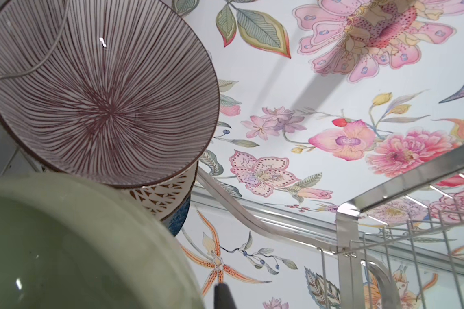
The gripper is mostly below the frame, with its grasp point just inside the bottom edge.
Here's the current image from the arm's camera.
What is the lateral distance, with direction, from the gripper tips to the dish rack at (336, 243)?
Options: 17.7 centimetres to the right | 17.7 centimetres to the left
17.7 centimetres to the right
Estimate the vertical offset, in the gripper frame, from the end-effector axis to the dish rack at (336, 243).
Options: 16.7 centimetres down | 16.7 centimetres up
16.7 centimetres down
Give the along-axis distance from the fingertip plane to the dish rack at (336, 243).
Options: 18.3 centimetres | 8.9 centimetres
18.3 centimetres
